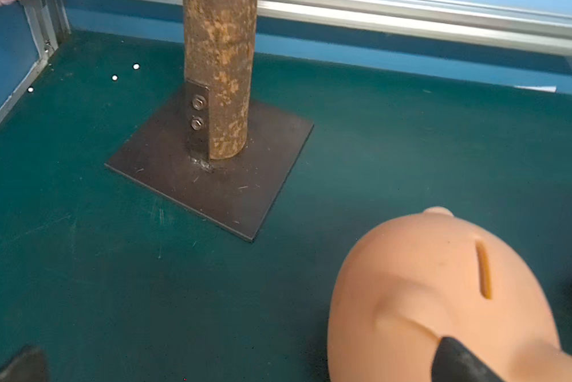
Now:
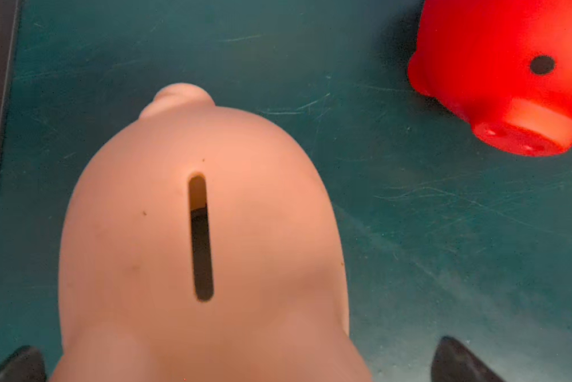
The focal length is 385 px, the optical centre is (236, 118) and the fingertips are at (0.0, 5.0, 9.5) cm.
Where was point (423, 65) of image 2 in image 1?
out of view
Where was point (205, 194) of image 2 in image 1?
[484, 251]
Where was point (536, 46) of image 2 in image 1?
out of view
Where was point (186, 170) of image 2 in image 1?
[473, 235]
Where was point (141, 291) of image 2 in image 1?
[445, 277]
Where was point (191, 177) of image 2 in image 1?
[476, 239]
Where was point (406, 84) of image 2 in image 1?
out of view
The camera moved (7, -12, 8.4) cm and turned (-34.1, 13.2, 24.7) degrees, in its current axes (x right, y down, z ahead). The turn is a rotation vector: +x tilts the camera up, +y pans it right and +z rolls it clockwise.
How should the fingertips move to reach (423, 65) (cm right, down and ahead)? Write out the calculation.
Match in image 1: out of view, so can't triangulate
Estimated depth ≈ 19.6 cm
Right of the camera ≈ 9.6 cm
Down from the camera ≈ -2.5 cm
From the fingertips = (right, down, depth) - fingertips = (9.6, -2.5, 19.6) - (0.0, 5.0, 9.5) = (9.6, -7.5, 10.1) cm
Is that point where the fingertips would close? no
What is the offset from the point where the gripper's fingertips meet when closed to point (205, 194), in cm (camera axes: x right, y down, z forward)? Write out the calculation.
Match in image 1: (484, 251)
Lens distortion: small
Without the rotation = (484, 251) rotated by (34.1, -13.2, -24.7) degrees = (364, -73)
Disparity in y = -73 - 194 = -267 px
Pixels from centre = -73 - 118 = -191 px
Depth = (focal length * move down - pixels from centre * move ahead) / disparity = (385 * (-12) - (-191) * 8.4) / (-267) = (-4620 - (-1604.4)) / (-267) = -3015.6 / (-267) = 11.3 cm
Right of the camera = (x - centre x) * depth / focal length = (205 - 236) * 11.3 / 385 = -0.9 cm
Down from the camera = (y - centre y) * depth / focal length = (194 - 118) * 11.3 / 385 = 2.2 cm
From the fingertips = (right, down, depth) - fingertips = (-0.9, 2.2, 11.3) - (0.0, 5.0, 9.5) = (-0.9, -2.8, 1.8) cm
Is that point where the fingertips would close? no
